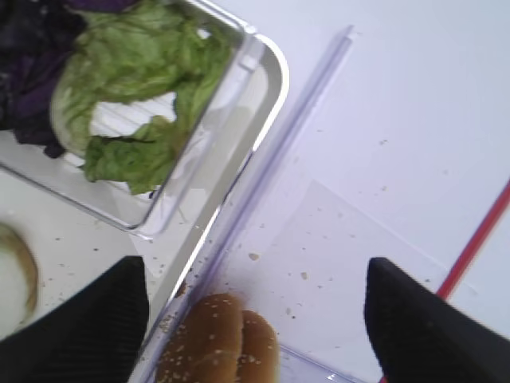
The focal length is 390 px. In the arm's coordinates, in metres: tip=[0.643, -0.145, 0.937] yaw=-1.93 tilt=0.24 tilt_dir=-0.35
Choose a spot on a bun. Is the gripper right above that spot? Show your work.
Bun: pixel (202, 353)
Where the gripper would land: (255, 194)
Offset right in the picture ≈ -0.029 m
Offset up in the picture ≈ -0.075 m
Picture right, in the arm's axes = (cos(yaw), sin(yaw)) = (cos(-1.93), sin(-1.93)) = (-0.352, -0.936)
Picture up, in the arm's axes = (-sin(yaw), cos(yaw)) = (0.936, -0.352)
Move = offset right × picture right + offset up × picture up = -0.029 × (-0.352, -0.936) + (-0.075) × (0.936, -0.352) = (-0.060, 0.054) m
Goal = tip + move = (0.643, -0.145) + (-0.060, 0.054) = (0.583, -0.091) m
Length of the move = √((-0.060)² + 0.054²) = 0.081 m
Lined up (within 0.02 m)? 0.081 ≥ 0.02, so no
